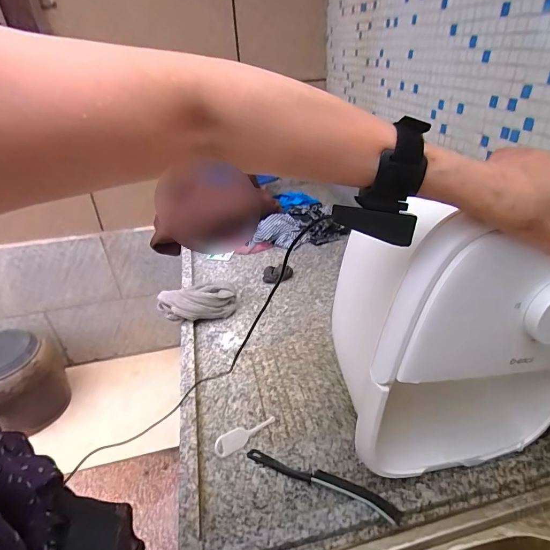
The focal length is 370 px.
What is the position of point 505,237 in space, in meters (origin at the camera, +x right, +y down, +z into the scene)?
(0.198, -0.032, 0.306)

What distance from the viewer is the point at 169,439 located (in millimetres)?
1456

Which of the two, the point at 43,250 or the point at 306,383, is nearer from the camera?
the point at 306,383

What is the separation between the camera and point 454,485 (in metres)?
0.479

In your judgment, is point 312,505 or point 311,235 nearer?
point 312,505

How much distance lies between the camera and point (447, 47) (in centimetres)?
72.0

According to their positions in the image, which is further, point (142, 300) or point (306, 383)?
point (142, 300)

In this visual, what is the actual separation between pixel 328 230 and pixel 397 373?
2.723 feet

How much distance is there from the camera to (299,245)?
44.31 inches

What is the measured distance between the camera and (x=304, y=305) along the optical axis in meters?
0.871

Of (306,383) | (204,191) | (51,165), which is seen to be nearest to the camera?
(51,165)

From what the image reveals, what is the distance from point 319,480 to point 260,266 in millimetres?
629

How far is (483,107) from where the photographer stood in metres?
0.638

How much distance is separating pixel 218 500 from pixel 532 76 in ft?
2.503

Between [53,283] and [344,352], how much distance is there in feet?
4.904

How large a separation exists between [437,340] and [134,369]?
169.2cm

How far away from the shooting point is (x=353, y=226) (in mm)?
314

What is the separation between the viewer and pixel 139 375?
1757 mm

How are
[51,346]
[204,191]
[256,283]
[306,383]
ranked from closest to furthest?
[306,383] < [256,283] < [204,191] < [51,346]

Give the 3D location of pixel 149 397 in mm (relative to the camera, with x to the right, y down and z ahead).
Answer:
(-530, 524, 1622)

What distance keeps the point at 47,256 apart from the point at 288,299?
116.2 cm

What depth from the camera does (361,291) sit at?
530 mm

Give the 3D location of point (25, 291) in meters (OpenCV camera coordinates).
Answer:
(-1.029, 0.070, 1.623)
